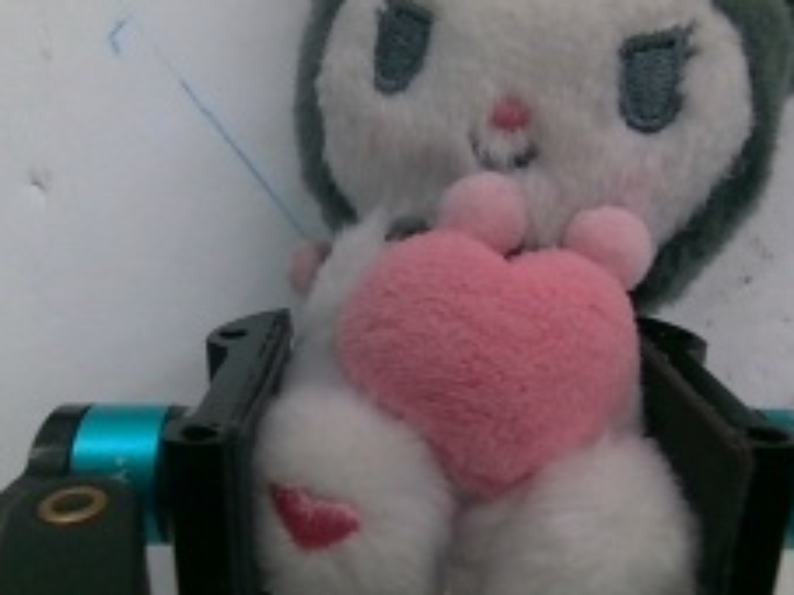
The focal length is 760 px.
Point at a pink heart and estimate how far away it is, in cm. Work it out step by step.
Location: (484, 341)
Edge pixels: (393, 245), (592, 437)
Size in the image = sqrt((592 - 393)^2 + (437 - 245)^2) = 277 px
Physical size: about 2.5 cm
Depth = focal length * physical size / size in the image = 760 * 2.5 / 277 = 6.9 cm
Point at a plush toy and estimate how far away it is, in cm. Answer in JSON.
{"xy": [557, 61], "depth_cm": 8.6}
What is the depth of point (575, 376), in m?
0.067
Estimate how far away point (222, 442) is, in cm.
6.6
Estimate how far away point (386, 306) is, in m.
0.068
